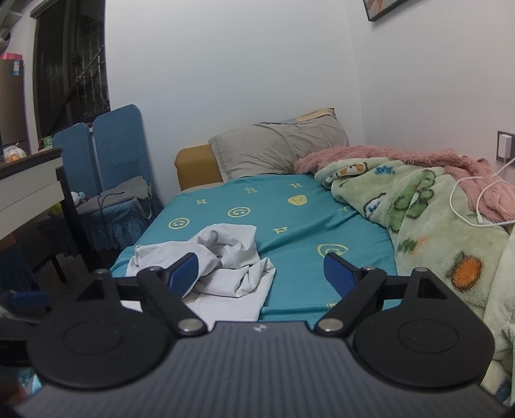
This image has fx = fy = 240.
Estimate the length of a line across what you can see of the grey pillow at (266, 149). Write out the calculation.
Actual span ≈ 69.0 cm
Edge pixels: (216, 161), (346, 132)
Span in pixels = sqrt((346 - 216)^2 + (161 - 132)^2) = 133 px
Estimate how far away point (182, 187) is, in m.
1.236
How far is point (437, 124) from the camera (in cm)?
68.4
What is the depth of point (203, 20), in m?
1.083
